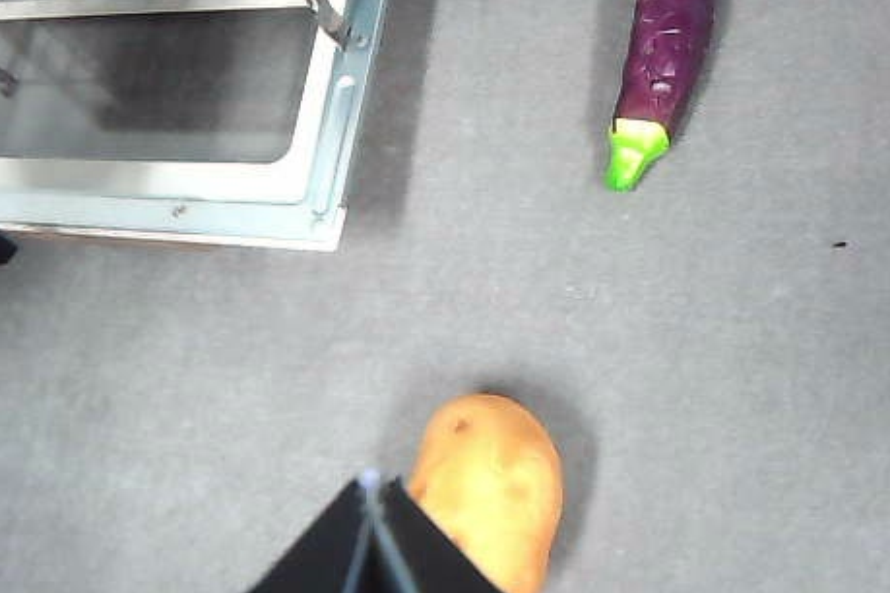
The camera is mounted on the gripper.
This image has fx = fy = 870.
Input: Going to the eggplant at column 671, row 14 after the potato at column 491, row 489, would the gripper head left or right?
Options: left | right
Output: right
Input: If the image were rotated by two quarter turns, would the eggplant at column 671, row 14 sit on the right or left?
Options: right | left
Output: left
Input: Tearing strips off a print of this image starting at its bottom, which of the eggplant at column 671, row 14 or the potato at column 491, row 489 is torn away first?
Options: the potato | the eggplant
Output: the potato
